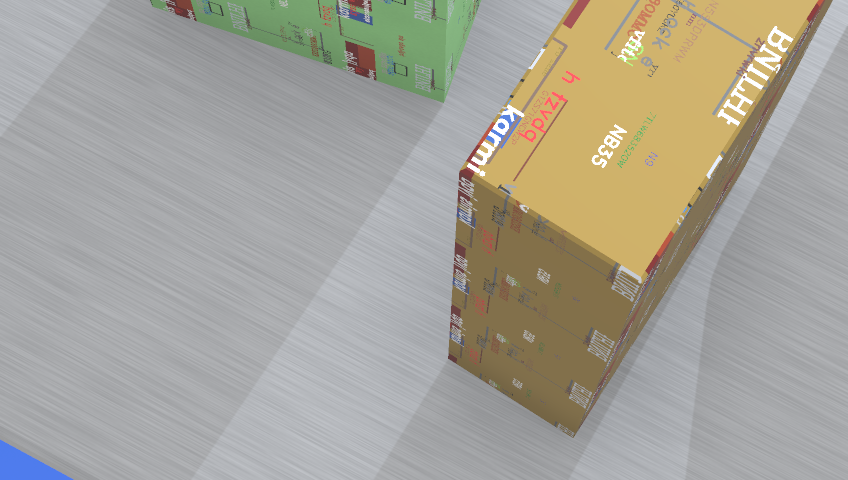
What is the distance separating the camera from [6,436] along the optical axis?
535mm

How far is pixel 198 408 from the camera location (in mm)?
535

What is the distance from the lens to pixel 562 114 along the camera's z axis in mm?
372

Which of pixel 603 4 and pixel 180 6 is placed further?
pixel 180 6

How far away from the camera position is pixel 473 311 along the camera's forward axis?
46.8 cm

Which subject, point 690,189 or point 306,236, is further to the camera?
point 306,236

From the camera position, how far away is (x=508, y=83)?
0.558m

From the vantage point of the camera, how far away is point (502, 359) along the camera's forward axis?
49.7 centimetres

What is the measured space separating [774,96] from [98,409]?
0.203 meters

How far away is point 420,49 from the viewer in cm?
52.1

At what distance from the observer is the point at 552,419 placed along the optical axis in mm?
526

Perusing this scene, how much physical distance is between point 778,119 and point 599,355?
148 millimetres

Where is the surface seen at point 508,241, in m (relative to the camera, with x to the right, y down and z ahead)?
(0.016, 0.000, 0.394)

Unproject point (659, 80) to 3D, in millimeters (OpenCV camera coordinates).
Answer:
(43, -29, 374)

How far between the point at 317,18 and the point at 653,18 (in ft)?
0.542

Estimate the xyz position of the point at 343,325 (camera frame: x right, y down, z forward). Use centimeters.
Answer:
(-2.1, 2.3, 54.1)

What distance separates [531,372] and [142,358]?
0.111 m

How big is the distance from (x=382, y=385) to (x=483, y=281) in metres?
0.108

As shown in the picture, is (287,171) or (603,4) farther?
(287,171)

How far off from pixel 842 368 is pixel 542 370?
0.101 meters

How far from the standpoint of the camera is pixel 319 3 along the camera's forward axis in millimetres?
514
